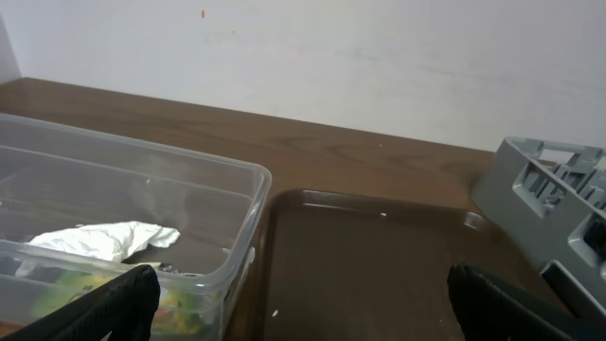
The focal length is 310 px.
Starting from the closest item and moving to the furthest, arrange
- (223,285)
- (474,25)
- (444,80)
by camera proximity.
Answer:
(223,285) → (474,25) → (444,80)

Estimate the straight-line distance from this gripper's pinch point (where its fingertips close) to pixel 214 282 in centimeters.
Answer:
9.2

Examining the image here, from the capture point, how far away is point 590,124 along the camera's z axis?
593 millimetres

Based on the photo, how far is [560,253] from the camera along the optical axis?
0.34 metres

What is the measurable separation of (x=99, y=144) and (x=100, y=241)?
0.09 metres

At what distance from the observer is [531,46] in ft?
1.73

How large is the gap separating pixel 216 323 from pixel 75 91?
579 mm

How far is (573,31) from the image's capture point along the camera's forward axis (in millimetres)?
512

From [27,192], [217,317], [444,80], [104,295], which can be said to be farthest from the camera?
[444,80]

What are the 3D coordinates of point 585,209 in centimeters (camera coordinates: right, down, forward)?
(29.1, 4.0, 31.5)

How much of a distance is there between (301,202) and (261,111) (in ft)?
0.93

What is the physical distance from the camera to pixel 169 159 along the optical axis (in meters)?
0.28

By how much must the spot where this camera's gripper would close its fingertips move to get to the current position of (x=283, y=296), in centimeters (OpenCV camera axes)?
(-1.8, 7.9, 17.9)

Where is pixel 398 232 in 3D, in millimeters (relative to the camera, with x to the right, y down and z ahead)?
(113, 75, 374)

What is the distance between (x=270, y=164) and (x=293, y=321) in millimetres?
252

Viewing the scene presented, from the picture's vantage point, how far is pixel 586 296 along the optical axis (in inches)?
11.71

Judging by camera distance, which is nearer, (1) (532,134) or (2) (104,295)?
(2) (104,295)

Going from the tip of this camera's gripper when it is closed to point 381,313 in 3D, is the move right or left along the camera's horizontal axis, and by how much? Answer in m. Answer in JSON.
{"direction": "right", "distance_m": 0.069}

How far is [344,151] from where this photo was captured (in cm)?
53.9

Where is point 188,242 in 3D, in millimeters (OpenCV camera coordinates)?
(-116, 72, 307)

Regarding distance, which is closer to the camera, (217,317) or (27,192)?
(217,317)

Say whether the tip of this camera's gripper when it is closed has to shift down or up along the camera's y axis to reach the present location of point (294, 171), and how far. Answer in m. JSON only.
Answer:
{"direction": "up", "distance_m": 0.033}

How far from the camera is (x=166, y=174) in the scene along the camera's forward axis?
285mm

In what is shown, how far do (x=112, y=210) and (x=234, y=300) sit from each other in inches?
6.64

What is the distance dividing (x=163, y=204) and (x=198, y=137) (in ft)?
0.70

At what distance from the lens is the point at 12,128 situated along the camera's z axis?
0.28 metres

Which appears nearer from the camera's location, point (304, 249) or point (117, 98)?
point (304, 249)
